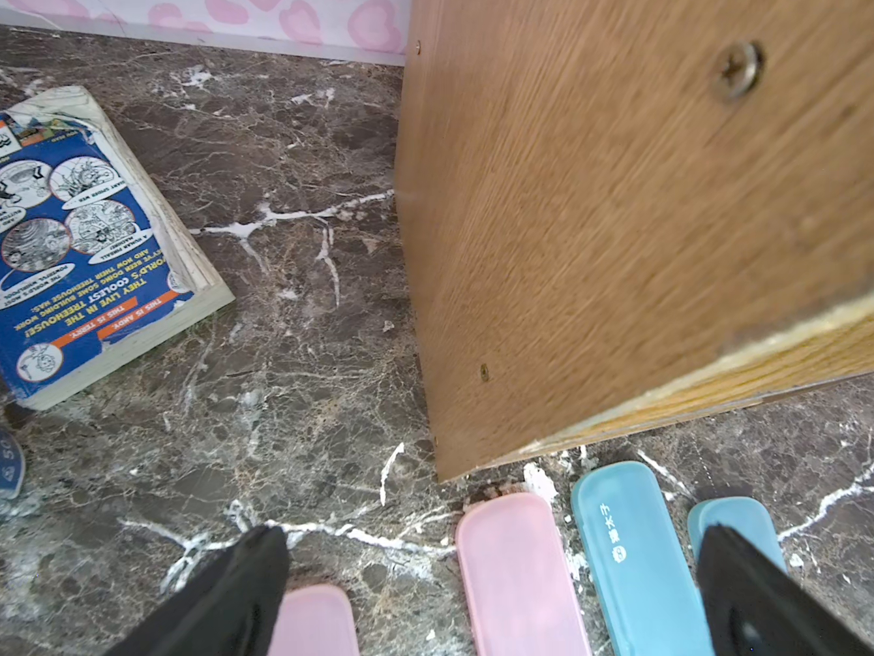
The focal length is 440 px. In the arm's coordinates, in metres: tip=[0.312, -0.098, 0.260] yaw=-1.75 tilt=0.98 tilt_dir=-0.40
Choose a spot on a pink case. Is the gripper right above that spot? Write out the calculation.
Pink case: at (533, 651)
Spot straight below the gripper: (384, 544)
Offset right in the image ~ 0.102 m
Offset up in the image ~ -0.061 m
Image right, in the arm's axes = (cos(yaw), sin(yaw)) = (cos(-1.75), sin(-1.75)) = (-0.178, -0.984)
Image up, in the arm's axes = (-sin(yaw), cos(yaw)) = (0.984, -0.178)
Move = offset right * image right + offset up * image up = 0.102 * (-0.178, -0.984) + (-0.061) * (0.984, -0.178) = (-0.078, -0.090) m
Target = tip + move = (0.312, -0.098) + (-0.078, -0.090) = (0.234, -0.188) m
Distance to move = sqrt((-0.078)**2 + (-0.090)**2) = 0.119 m
Lined up (within 0.02 m)? 0.119 >= 0.02, so no
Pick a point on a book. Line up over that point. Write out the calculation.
Book: at (77, 270)
Spot straight below the gripper: (384, 544)
Offset right in the image ~ -0.223 m
Offset up in the image ~ 0.156 m
Image right, in the arm's axes = (cos(yaw), sin(yaw)) = (cos(-1.75), sin(-1.75)) = (-0.178, -0.984)
Image up, in the arm's axes = (-sin(yaw), cos(yaw)) = (0.984, -0.178)
Move = offset right * image right + offset up * image up = -0.223 * (-0.178, -0.984) + 0.156 * (0.984, -0.178) = (0.193, 0.192) m
Target = tip + move = (0.312, -0.098) + (0.193, 0.192) = (0.505, 0.094) m
Distance to move = sqrt(0.193**2 + 0.192**2) = 0.272 m
Lined up already (within 0.02 m)? 0.272 >= 0.02, so no
